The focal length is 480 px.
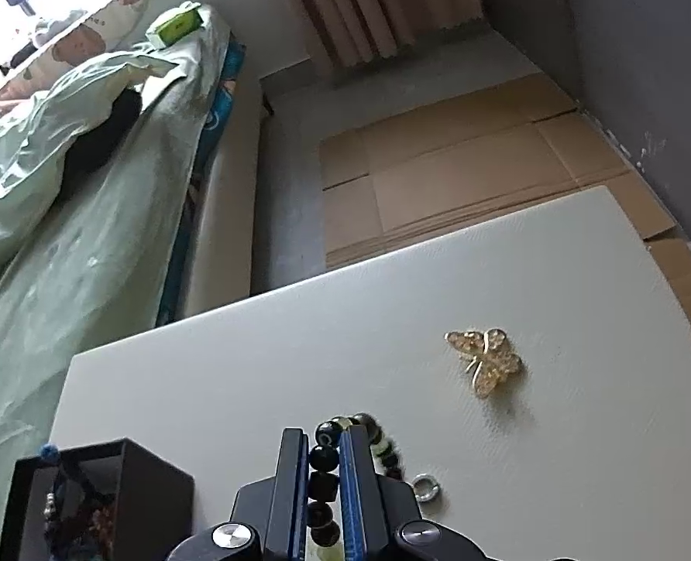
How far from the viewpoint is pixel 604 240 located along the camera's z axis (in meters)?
0.243

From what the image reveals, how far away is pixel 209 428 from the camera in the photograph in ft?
0.873

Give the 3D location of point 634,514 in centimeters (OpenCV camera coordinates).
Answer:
(12.0, 9.2, 15.2)

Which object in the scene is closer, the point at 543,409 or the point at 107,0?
the point at 543,409

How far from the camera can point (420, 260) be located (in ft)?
0.947

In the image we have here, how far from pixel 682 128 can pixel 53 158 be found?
0.980 m

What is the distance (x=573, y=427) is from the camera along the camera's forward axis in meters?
0.189

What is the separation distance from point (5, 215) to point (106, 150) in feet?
0.632

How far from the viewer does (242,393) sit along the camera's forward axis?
273 mm

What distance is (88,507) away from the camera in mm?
221

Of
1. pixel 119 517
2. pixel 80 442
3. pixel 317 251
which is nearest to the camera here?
pixel 119 517

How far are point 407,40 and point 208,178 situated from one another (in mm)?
930

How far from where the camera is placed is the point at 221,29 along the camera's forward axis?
123.4cm

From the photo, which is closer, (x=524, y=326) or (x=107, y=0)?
(x=524, y=326)

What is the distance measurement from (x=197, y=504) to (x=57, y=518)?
8.3cm

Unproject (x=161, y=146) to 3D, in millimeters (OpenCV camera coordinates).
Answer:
(-287, -217, 697)

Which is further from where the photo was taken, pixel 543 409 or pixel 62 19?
pixel 62 19

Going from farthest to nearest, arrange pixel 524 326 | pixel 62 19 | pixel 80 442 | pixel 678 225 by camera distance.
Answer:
pixel 62 19 → pixel 678 225 → pixel 80 442 → pixel 524 326

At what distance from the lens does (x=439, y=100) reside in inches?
49.13

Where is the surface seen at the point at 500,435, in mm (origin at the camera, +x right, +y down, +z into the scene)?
(71, 69, 202)

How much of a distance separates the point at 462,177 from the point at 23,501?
0.974 m

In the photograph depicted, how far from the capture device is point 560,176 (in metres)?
0.895

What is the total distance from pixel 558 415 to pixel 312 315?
15.8 cm
